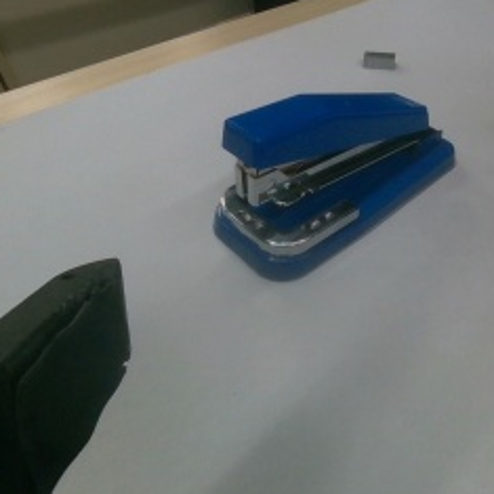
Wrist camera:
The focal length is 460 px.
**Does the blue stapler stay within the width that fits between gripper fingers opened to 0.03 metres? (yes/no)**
no

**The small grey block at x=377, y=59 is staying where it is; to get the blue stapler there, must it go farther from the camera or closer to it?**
farther

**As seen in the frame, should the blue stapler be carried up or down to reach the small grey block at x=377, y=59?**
up

